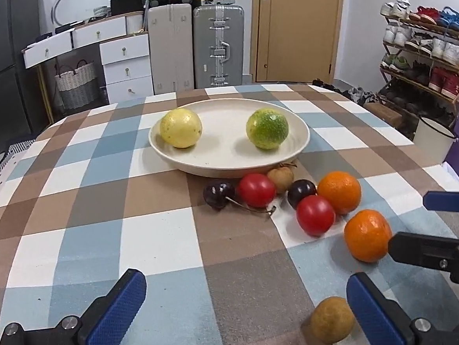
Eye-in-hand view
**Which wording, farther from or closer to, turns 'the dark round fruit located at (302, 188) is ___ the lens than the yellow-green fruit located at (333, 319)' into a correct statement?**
farther from

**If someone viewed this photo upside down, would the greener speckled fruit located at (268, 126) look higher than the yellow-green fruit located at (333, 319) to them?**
no

